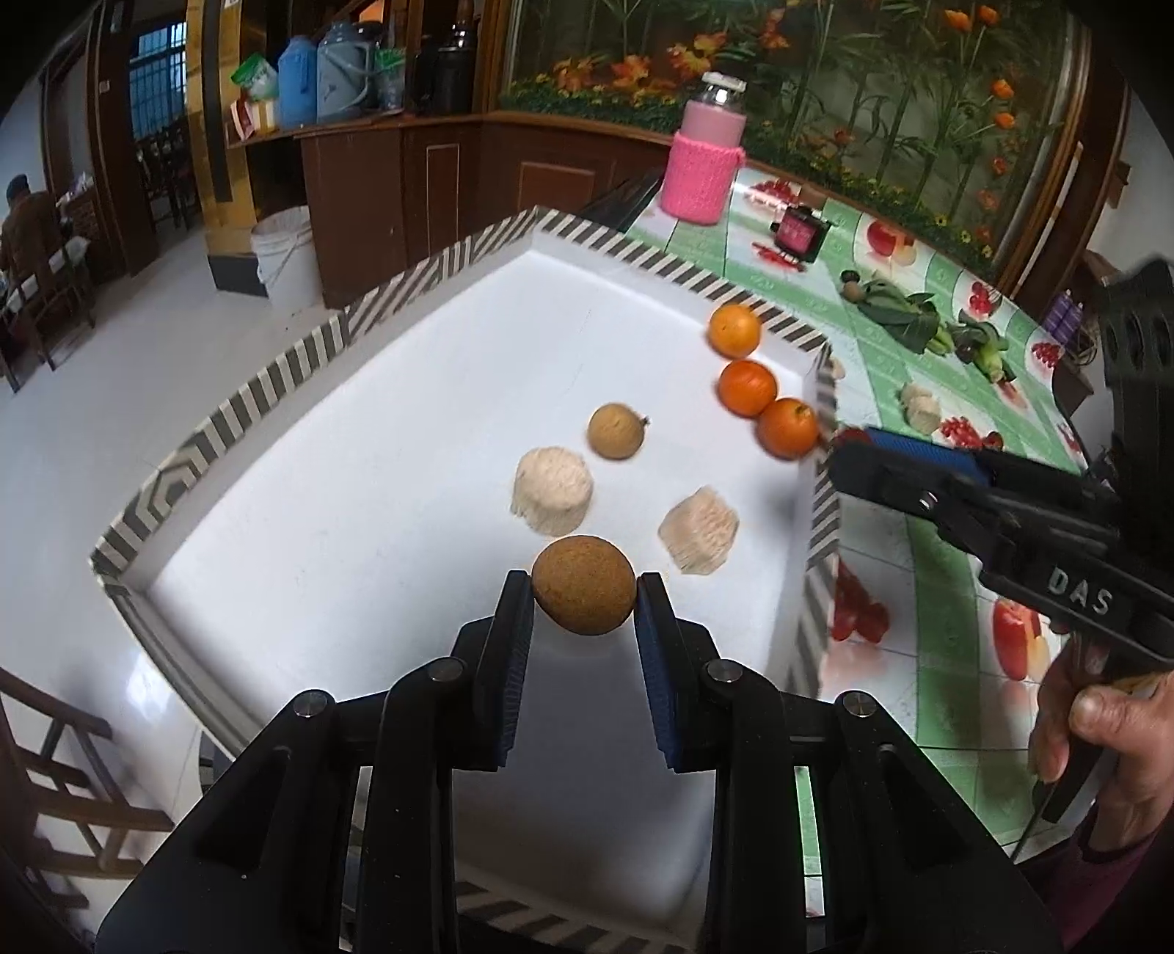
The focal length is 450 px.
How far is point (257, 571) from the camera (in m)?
0.132
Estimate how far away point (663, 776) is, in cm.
12.3
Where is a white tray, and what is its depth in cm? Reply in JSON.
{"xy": [332, 555], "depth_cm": 14.5}
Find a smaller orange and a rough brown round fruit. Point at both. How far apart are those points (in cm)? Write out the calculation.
Smaller orange: at (748, 385), depth ≈ 22.4 cm
Rough brown round fruit: at (585, 584), depth ≈ 10.9 cm
Gap across the image ≈ 11.5 cm
Depth gap = 22.4 − 10.9 = 11.5 cm
Distance = √(gap across the image² + depth gap²) = √(11.5² + 11.5²) = 16.3 cm
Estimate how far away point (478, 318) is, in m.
0.242
